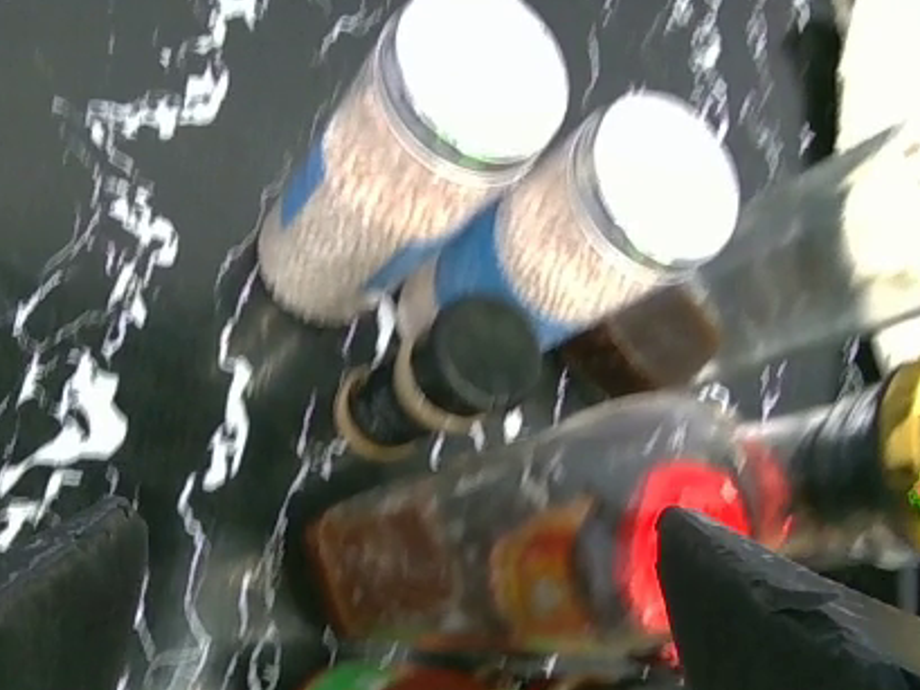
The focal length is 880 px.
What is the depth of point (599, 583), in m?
0.183
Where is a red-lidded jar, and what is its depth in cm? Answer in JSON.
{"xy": [520, 547], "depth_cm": 20.2}
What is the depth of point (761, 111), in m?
0.527
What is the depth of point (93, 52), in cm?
36.0
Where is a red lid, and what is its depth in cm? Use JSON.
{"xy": [687, 484], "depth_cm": 17.0}
